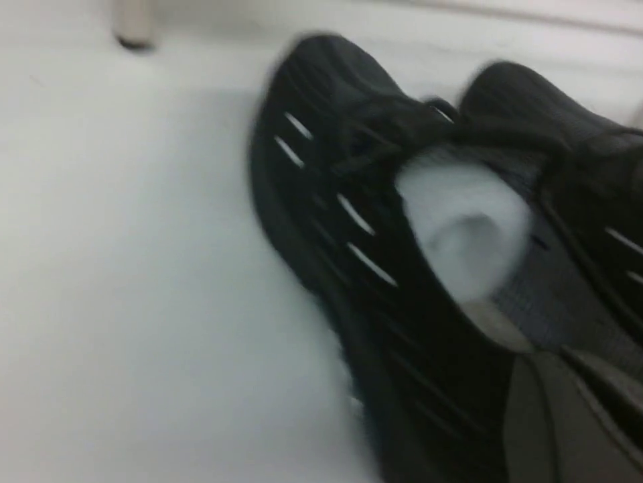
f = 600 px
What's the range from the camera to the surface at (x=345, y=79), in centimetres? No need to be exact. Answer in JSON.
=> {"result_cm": 30}
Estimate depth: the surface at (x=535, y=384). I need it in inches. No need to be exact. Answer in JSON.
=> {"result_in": 4}
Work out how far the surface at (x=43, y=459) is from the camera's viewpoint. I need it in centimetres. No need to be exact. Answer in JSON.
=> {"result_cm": 21}
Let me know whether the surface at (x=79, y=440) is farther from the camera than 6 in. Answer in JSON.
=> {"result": true}
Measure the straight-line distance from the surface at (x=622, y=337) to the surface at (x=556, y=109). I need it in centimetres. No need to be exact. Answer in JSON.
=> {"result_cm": 16}
